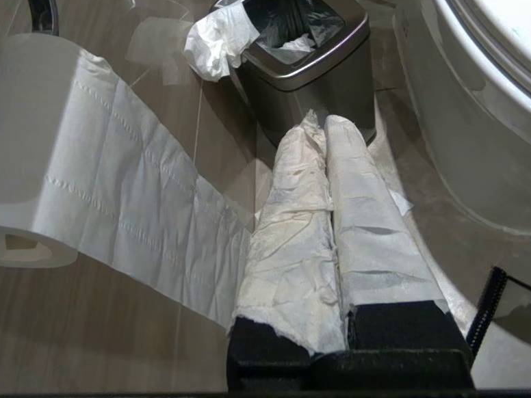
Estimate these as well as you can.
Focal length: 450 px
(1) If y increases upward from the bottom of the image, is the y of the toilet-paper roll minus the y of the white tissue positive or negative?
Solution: Negative
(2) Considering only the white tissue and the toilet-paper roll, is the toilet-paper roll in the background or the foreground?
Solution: The foreground
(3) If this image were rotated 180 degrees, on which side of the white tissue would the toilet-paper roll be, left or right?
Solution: Right
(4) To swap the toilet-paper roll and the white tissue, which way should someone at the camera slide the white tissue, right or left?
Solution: Left
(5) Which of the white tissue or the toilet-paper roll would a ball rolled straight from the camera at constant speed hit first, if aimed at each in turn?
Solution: The toilet-paper roll
